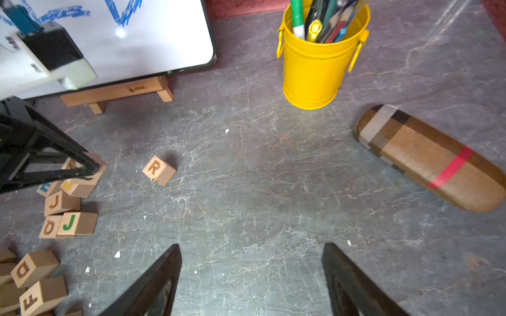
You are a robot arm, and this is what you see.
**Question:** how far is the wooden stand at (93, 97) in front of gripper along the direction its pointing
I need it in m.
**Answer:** The wooden stand at (93, 97): 0.261 meters.

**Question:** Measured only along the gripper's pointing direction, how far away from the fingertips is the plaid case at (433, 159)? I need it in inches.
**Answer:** 4.8 inches or so.

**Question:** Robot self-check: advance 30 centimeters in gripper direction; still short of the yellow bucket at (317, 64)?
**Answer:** No

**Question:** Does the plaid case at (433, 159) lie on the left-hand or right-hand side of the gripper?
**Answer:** Right for the plaid case at (433, 159).

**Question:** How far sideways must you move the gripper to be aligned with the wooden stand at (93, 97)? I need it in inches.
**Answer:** Maybe 11.1 inches to the left.

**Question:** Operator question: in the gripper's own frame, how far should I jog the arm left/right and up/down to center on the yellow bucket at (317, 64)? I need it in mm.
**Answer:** Go 80 millimeters to the right and 83 millimeters up.

